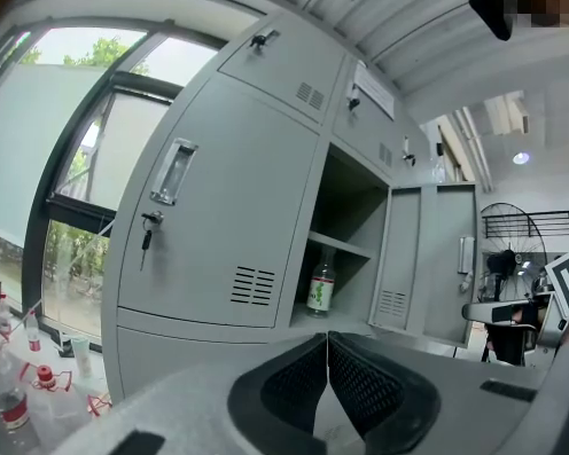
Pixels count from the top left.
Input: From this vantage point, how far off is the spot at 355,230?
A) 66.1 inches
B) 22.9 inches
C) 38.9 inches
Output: B
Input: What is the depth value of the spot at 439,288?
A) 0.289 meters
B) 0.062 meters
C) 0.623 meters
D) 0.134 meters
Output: A
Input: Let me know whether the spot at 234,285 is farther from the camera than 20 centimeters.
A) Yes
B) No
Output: A
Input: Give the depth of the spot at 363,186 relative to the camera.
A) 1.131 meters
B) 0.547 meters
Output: B
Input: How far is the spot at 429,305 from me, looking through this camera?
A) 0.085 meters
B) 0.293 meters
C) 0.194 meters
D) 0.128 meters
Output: B
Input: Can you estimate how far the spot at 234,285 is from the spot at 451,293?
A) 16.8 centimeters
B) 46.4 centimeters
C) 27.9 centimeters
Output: B
